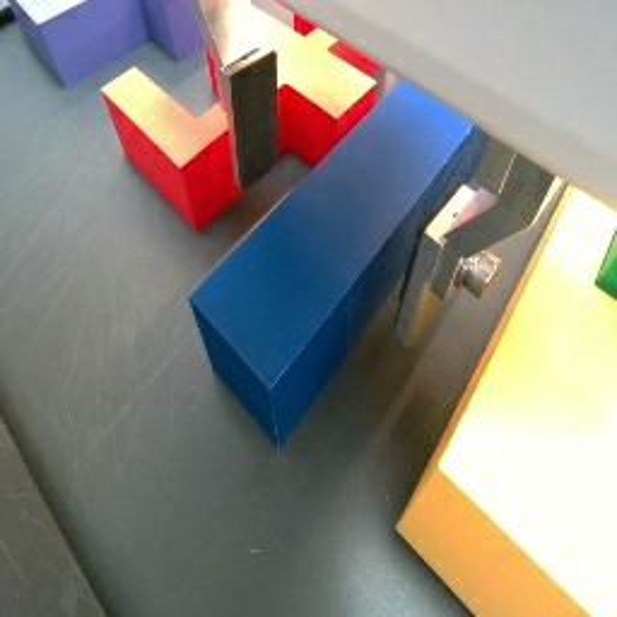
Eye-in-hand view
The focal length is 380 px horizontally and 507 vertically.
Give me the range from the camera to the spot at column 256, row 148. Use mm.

The depth is 153 millimetres.

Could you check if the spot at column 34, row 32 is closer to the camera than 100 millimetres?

Nope

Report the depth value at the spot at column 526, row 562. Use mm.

About 74 millimetres.

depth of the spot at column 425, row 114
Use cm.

15.8 centimetres from the camera.

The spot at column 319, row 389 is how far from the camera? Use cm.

Around 14.1 centimetres.

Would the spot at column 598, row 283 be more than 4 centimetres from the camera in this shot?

Yep

